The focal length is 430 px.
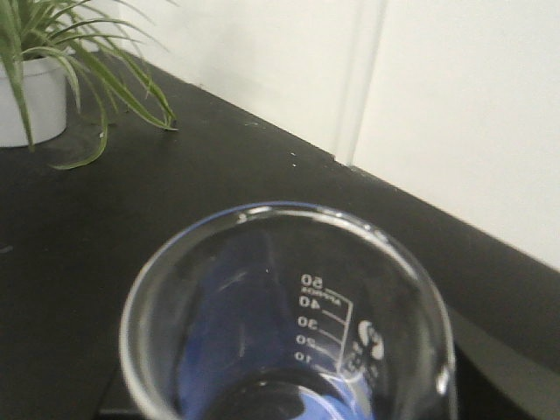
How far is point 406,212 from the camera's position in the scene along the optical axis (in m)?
0.654

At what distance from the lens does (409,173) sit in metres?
0.679

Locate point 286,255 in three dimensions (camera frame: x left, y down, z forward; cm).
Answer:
(-0.1, 1.6, 11.6)

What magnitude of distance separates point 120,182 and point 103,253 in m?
0.160

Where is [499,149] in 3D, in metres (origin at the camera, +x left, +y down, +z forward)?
(-0.285, -0.061, 0.573)

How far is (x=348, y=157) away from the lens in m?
0.745

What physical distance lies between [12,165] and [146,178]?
191 millimetres

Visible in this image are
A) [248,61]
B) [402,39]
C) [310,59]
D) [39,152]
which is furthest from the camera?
[248,61]

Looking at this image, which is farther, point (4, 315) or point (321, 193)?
point (321, 193)

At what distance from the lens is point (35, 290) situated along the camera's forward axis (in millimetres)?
437

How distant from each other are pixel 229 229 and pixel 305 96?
70.2 centimetres

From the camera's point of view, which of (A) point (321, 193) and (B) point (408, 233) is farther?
(A) point (321, 193)

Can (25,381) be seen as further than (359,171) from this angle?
No

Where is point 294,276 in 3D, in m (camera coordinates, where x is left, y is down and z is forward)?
(-0.004, 0.022, 0.117)

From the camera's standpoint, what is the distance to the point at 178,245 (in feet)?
0.350

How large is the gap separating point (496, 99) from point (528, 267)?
225 mm

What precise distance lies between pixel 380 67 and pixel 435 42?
91 millimetres

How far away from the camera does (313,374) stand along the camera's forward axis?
0.393ft

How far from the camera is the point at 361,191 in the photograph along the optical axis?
2.268ft

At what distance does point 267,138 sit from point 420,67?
309mm

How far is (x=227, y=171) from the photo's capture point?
27.34 inches

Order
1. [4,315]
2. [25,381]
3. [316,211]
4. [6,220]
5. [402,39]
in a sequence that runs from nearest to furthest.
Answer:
[316,211]
[25,381]
[4,315]
[6,220]
[402,39]

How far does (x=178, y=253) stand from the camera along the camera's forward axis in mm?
106
